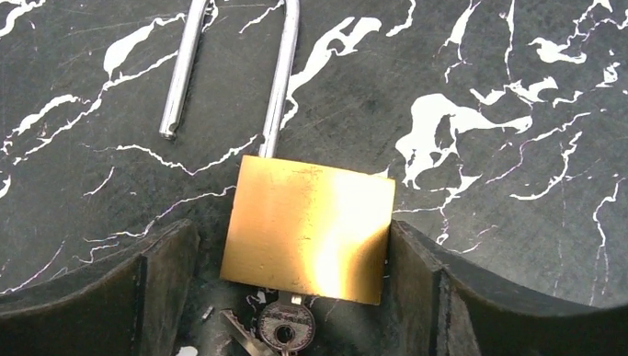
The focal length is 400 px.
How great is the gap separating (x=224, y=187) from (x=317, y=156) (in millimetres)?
38

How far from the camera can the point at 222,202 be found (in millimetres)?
155

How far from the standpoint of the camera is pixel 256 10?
16.7 centimetres

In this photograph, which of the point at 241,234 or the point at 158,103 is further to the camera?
the point at 158,103

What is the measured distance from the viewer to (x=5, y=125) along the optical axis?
157 mm

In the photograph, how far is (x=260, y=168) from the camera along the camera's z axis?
142 mm

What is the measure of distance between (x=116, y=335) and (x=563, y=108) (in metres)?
0.177

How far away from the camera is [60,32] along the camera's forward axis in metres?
0.163

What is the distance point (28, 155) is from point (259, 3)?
112 mm

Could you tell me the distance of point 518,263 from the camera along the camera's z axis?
15.4 centimetres

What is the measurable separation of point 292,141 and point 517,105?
9.3 centimetres

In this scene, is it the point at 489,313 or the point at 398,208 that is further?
the point at 398,208

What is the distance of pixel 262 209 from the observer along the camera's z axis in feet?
0.457

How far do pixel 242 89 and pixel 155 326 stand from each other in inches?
3.70

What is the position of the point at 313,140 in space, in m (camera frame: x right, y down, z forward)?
(0.000, -0.015, 0.159)

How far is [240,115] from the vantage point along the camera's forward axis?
0.524ft

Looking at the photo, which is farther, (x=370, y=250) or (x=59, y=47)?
(x=59, y=47)

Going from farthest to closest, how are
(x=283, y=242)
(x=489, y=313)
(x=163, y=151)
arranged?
(x=163, y=151) → (x=283, y=242) → (x=489, y=313)

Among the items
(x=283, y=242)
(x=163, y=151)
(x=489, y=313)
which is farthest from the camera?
(x=163, y=151)

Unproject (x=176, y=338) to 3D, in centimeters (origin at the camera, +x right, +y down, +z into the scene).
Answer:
(-5.1, 6.0, 14.7)

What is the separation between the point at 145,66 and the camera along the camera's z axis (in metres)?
0.162

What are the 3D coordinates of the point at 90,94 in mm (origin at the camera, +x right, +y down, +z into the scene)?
(-90, -34, 160)
